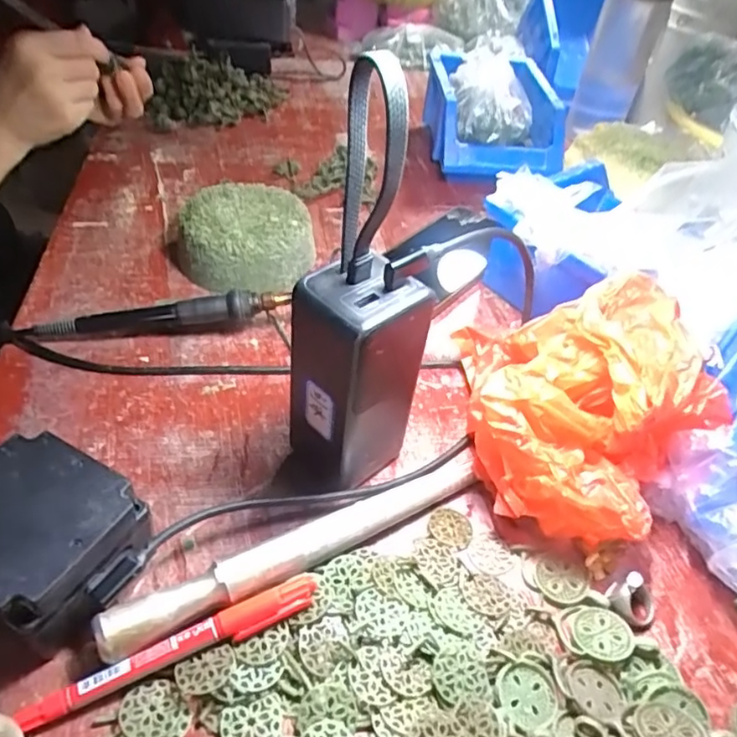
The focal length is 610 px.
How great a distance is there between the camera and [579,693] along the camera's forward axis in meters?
0.286

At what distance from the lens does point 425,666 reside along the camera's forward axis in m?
0.288

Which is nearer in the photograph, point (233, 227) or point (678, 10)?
point (233, 227)

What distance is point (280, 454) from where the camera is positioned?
14.92 inches

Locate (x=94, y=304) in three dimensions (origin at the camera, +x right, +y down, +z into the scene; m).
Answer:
(-0.206, -0.048, 0.457)

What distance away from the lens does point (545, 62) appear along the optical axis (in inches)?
32.22

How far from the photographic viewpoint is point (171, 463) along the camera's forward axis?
14.34 inches

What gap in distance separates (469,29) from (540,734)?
1.036 meters

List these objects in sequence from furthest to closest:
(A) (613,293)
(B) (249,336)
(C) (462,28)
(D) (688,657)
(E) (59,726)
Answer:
(C) (462,28)
(B) (249,336)
(A) (613,293)
(D) (688,657)
(E) (59,726)

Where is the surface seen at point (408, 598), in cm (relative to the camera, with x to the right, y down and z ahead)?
(2.0, 11.7, 31.1)

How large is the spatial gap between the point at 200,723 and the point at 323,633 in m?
0.064

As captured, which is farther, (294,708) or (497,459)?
(497,459)

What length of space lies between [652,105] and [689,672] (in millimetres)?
758

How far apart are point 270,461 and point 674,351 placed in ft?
0.797

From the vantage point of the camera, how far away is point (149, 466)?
0.362 meters

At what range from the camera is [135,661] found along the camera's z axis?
0.893 ft

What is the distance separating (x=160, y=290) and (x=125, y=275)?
3.3cm

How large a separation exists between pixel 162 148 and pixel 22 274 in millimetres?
200

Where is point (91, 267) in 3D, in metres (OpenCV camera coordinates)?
(-0.223, -0.081, 0.492)

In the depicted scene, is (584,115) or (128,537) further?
(584,115)

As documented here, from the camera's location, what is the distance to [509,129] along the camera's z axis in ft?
2.127

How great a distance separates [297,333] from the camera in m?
0.312

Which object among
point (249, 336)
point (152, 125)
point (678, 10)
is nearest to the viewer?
point (249, 336)
